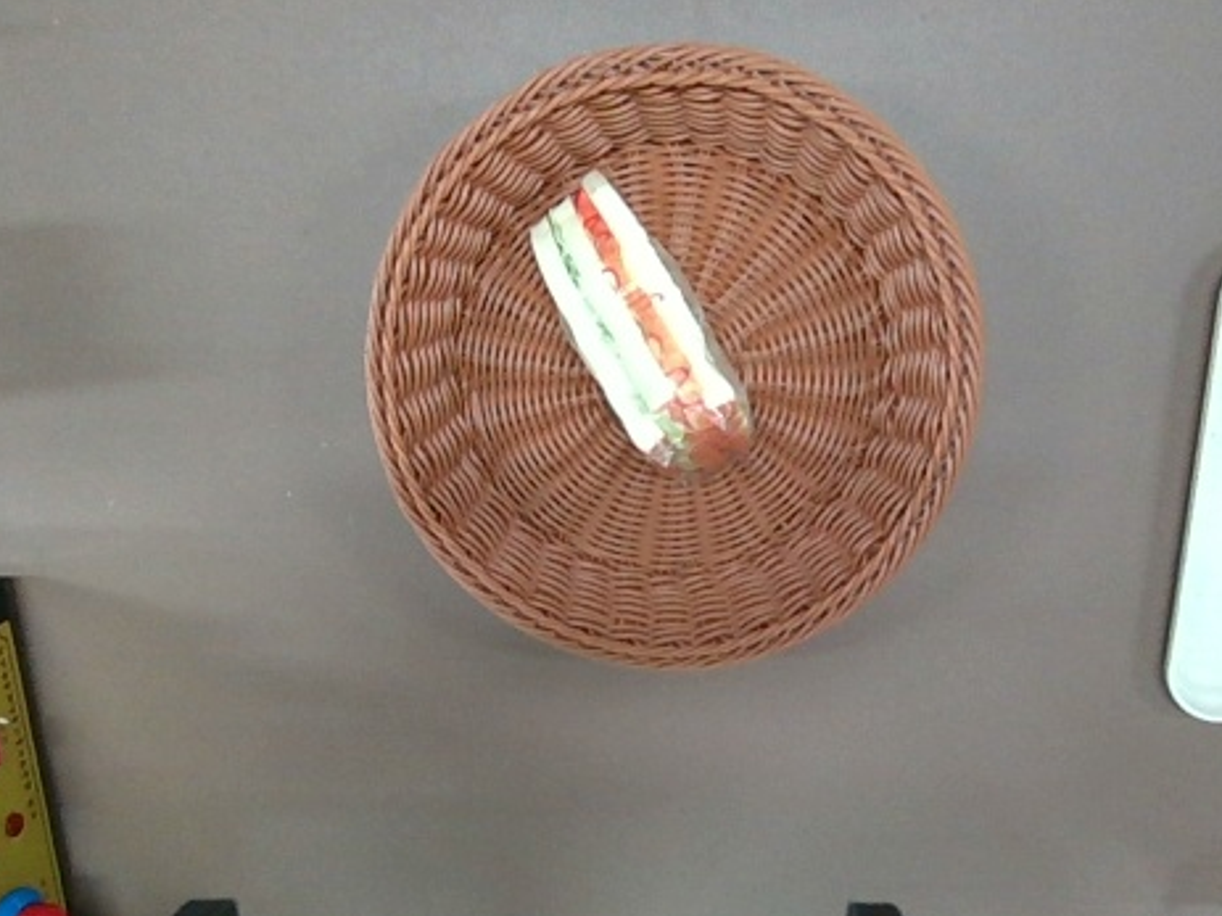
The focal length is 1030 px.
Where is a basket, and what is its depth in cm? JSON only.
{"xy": [463, 471], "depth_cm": 53.7}
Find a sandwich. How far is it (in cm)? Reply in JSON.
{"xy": [640, 326], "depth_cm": 43.6}
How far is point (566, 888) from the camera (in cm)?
64.3
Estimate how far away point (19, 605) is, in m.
0.600
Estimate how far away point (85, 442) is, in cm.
56.7
